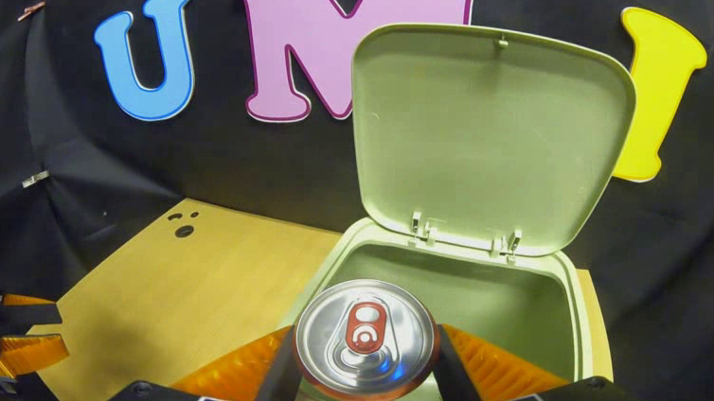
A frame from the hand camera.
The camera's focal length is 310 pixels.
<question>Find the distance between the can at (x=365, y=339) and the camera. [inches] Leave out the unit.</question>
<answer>4.7</answer>
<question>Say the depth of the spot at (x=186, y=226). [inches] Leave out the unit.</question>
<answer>28.5</answer>
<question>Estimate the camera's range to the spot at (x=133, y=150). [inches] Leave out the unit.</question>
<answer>25.3</answer>
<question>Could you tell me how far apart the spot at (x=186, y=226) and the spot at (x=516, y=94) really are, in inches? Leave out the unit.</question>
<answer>31.8</answer>
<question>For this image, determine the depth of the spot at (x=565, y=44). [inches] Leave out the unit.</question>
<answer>4.8</answer>
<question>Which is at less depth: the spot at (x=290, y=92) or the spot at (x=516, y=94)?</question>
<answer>spot at (x=516, y=94)</answer>
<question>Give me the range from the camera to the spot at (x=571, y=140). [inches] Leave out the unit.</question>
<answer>6.3</answer>
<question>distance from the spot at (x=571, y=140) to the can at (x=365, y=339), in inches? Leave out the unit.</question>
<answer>7.2</answer>
